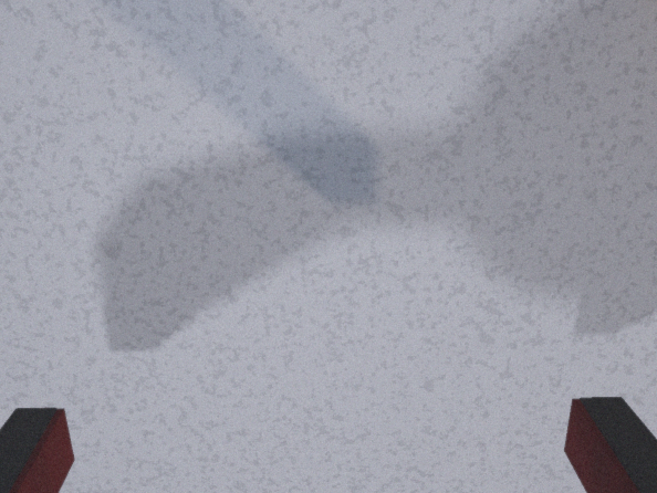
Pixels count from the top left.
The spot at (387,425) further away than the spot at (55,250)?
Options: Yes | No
Yes
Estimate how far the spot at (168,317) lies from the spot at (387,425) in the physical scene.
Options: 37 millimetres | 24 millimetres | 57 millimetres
57 millimetres
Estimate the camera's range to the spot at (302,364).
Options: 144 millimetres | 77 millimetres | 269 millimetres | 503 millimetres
144 millimetres
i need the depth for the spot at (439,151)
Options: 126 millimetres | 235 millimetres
126 millimetres
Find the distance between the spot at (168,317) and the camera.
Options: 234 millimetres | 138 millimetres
138 millimetres
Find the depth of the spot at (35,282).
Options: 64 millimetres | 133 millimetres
133 millimetres
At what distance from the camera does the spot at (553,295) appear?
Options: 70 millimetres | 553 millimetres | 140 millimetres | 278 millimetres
140 millimetres
